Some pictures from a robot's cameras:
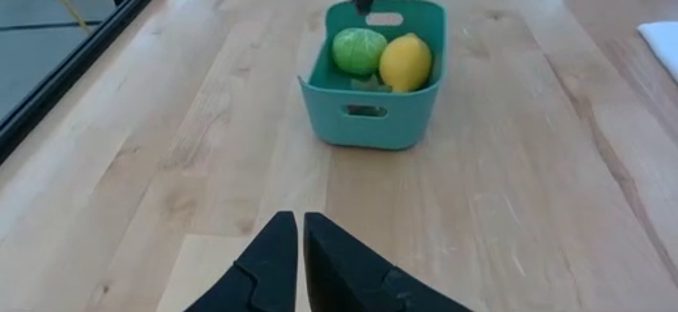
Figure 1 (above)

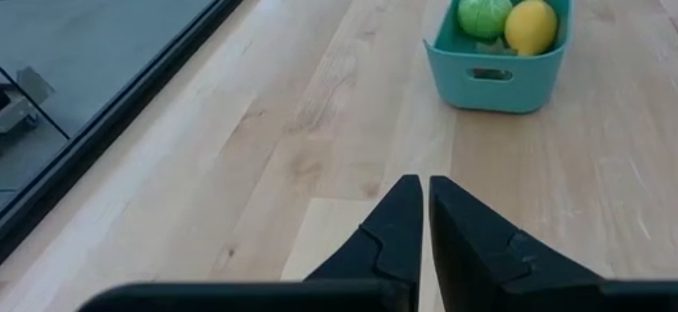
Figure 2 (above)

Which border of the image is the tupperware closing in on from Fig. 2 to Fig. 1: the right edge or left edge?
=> left edge
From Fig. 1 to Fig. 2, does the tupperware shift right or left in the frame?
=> right
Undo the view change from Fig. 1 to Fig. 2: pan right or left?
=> right
